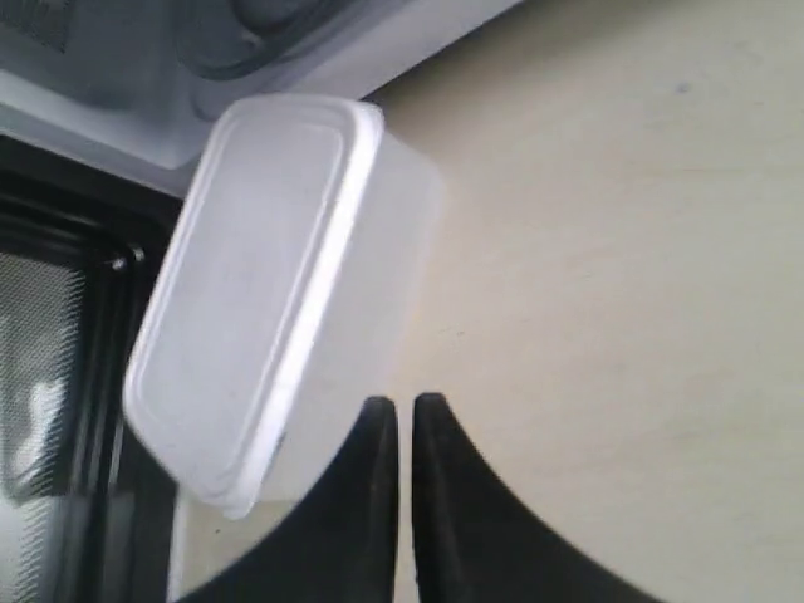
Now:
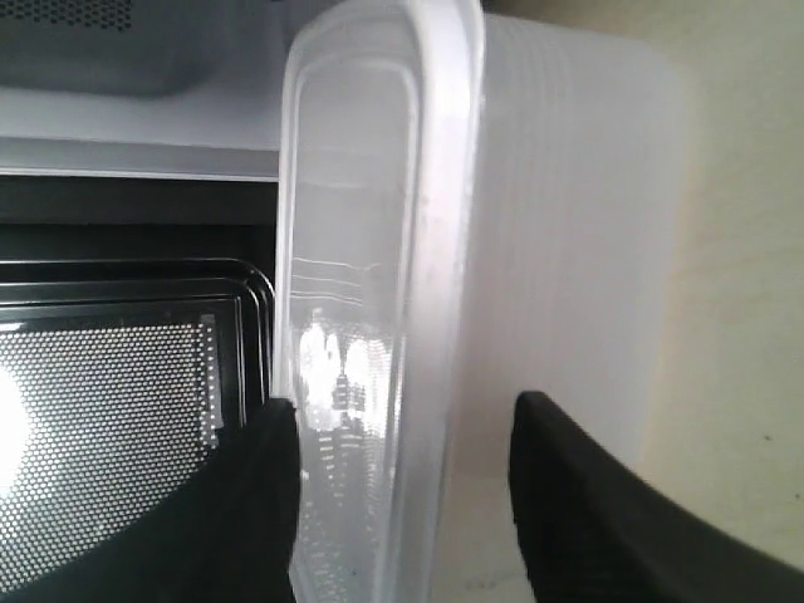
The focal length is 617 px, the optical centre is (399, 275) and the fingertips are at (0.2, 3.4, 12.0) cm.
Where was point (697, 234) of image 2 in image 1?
[446, 221]
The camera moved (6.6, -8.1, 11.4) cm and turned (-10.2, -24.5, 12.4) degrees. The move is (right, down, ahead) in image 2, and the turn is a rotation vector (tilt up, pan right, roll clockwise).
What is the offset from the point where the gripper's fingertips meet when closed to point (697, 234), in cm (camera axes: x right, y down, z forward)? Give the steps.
Match in image 1: (446, 221)
Lens distortion: small
Without the rotation = (446, 221) rotated by (10.2, 24.5, -12.4) degrees = (715, 48)
Parallax in y = 48 − 234 = -186 px
Pixels from centre = 48 − 275 = -227 px
Depth = (focal length × move down − pixels from centre × move ahead) / parallax = (617 × (-8.1) − (-227) × 11.4) / (-186) = (-4997.7 − (-2587.8)) / (-186) = -2409.9 / (-186) = 13.0 cm
Right of the camera = (x − centre x) × depth / focal length = (697 − 399) × 13.0 / 617 = 6.3 cm
Down from the camera = (y − centre y) × depth / focal length = (234 − 275) × 13.0 / 617 = -0.9 cm
From the fingertips = (right, down, depth) − fingertips = (6.3, -0.9, 13.0) − (0.2, 3.4, 12.0) = (6.1, -4.3, 1.0) cm
Between the fingers? no
